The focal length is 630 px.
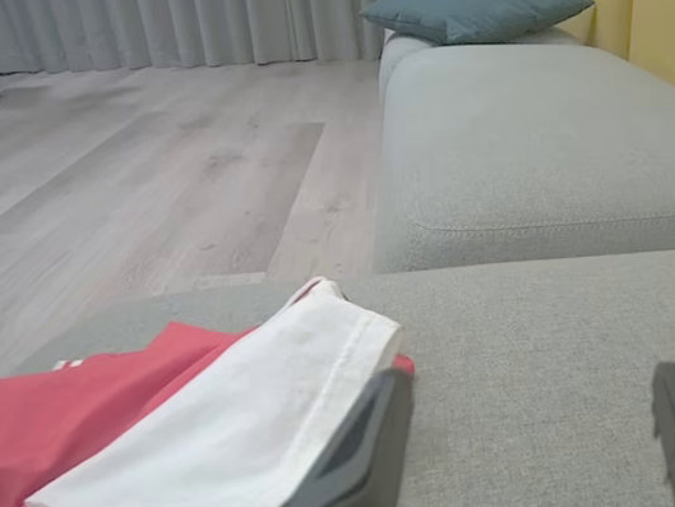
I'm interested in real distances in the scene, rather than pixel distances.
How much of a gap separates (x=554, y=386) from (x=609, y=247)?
355 mm

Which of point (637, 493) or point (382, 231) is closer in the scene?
point (637, 493)

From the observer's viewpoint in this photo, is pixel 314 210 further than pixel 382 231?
Yes

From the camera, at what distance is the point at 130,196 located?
190.5cm

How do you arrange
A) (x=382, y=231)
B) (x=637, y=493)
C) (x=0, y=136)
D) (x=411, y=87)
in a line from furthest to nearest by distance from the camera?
(x=0, y=136), (x=411, y=87), (x=382, y=231), (x=637, y=493)

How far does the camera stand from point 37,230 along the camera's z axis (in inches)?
68.33

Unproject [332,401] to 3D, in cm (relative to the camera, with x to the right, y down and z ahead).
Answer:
(-0.2, 6.3, 27.3)

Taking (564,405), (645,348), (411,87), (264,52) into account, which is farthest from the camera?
(264,52)

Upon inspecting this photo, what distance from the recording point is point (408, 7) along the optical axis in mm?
1763

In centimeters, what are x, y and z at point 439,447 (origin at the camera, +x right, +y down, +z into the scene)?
(4.5, 9.0, 28.4)

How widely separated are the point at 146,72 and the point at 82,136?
4.219 ft

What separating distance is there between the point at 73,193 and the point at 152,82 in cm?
163.0

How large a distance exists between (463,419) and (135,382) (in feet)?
0.496

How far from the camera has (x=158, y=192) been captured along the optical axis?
6.316 feet

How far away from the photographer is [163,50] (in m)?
3.855

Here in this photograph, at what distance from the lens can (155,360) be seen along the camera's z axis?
328 mm

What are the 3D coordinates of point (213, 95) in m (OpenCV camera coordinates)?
(-0.508, -0.685, 3.112)

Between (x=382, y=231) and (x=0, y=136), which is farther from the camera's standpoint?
(x=0, y=136)

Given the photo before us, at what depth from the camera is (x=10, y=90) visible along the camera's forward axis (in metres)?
3.561

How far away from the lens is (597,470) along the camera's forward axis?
0.816 feet

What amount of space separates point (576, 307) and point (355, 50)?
11.724ft

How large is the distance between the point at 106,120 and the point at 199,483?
268.5cm

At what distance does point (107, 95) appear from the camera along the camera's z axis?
10.579 feet
